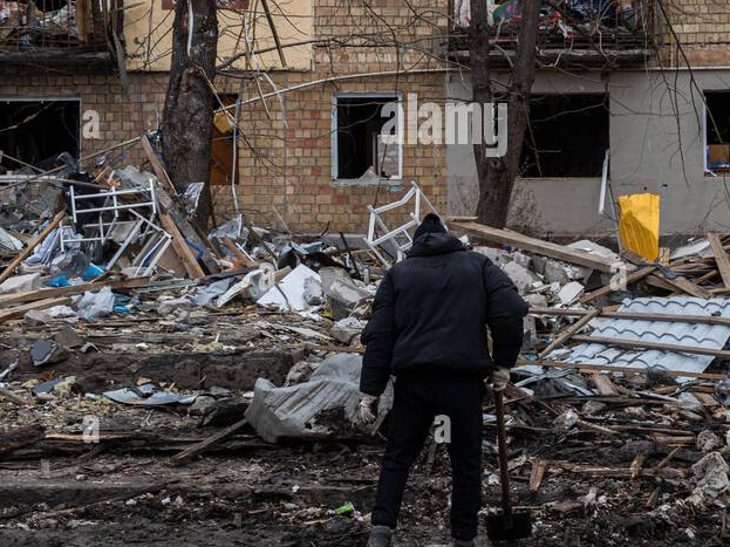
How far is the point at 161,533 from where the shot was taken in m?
7.35

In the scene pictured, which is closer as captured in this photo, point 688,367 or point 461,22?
point 688,367

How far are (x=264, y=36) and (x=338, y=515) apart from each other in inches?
739

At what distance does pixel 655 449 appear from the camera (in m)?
8.55

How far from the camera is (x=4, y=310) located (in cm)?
1353

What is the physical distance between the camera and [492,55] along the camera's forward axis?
23.7 meters

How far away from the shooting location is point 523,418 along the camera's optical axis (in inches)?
368

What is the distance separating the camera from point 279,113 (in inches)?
1000

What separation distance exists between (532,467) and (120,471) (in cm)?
266

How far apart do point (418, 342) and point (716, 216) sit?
19012 mm

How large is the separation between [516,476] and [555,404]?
4.65 ft

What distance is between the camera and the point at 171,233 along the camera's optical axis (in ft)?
52.2

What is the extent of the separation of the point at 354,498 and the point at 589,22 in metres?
17.3

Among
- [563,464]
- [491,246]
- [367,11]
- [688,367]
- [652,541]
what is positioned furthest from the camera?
[367,11]

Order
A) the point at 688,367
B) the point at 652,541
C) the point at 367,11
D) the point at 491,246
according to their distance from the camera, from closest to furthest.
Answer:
the point at 652,541 < the point at 688,367 < the point at 491,246 < the point at 367,11

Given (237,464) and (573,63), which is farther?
(573,63)

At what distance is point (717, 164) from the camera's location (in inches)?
970

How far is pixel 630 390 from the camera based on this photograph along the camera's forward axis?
32.7 ft

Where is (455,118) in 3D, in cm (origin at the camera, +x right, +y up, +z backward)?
(171, 293, -2470)

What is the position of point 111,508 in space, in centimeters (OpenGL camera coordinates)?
(-147, -136, -785)

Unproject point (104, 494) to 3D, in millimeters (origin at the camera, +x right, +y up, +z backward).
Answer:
(-1554, -1321, -8094)

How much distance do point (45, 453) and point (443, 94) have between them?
671 inches

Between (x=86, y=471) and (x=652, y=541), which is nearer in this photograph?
(x=652, y=541)
